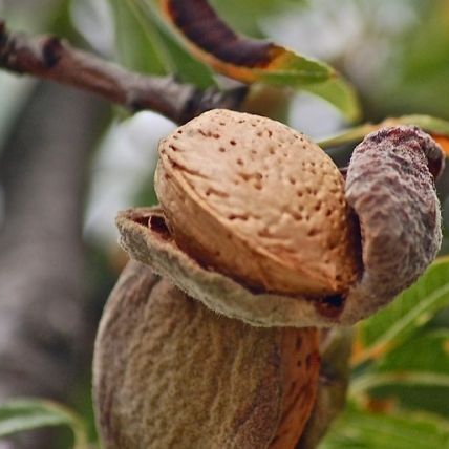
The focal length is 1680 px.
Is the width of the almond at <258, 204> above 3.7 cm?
No.
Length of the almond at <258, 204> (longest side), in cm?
I'd say 2.9 cm.
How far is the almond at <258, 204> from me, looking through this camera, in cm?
20.4 cm.
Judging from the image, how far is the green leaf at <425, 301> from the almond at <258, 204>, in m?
It comes to 0.073 m.
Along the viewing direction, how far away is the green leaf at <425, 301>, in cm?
Looks like 27.0 cm.
